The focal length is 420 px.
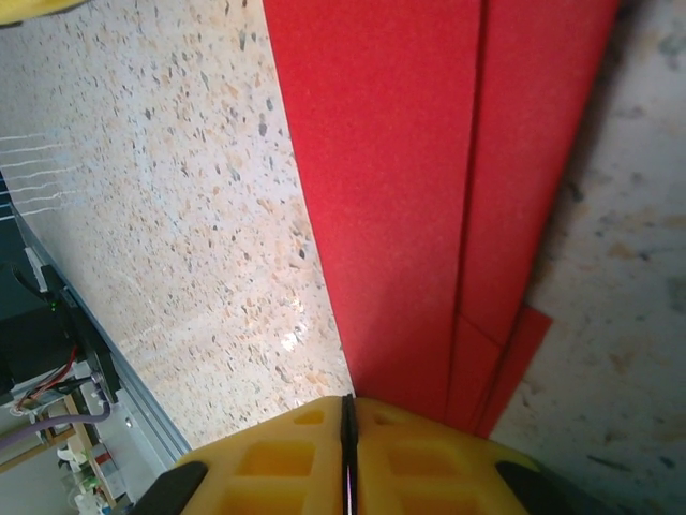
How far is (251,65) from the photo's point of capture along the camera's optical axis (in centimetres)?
8.3

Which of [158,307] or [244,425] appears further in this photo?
[158,307]

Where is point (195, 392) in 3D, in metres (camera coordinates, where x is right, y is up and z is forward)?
(-0.069, -0.061, 0.195)

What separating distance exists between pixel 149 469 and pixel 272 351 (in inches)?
14.72

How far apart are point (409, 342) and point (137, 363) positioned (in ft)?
0.860

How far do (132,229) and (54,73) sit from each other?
8.6 cm

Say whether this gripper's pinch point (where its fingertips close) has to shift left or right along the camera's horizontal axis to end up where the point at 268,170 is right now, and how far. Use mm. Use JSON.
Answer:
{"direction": "left", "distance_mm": 18}

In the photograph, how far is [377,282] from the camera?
2.81 inches

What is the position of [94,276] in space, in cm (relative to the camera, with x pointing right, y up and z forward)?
(-17.4, -1.0, 29.0)

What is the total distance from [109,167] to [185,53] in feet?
0.328

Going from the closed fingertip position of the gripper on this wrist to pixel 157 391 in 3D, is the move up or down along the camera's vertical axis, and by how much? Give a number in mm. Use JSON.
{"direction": "down", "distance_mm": 46}

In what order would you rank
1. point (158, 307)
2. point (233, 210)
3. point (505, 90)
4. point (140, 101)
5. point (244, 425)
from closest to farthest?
point (505, 90)
point (233, 210)
point (140, 101)
point (244, 425)
point (158, 307)

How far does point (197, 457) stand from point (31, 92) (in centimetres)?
27.5

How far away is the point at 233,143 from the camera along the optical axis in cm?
9.7

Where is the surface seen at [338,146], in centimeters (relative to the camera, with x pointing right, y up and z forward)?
(-0.1, 1.8, 6.7)

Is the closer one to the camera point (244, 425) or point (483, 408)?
point (483, 408)

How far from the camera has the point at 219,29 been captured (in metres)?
0.086

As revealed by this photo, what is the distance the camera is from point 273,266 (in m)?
0.102

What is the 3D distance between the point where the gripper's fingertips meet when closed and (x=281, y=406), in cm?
4.0

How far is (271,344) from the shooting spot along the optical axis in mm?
117

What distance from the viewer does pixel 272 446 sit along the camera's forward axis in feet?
0.227

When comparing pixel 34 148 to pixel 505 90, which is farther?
pixel 34 148

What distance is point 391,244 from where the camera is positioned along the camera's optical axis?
66mm

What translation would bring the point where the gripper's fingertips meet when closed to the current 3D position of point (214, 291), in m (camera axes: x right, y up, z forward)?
(-0.043, 0.025, 0.042)

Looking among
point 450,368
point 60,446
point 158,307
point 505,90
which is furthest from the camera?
point 60,446

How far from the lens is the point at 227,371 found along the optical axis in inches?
6.00

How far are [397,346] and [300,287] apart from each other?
31 mm
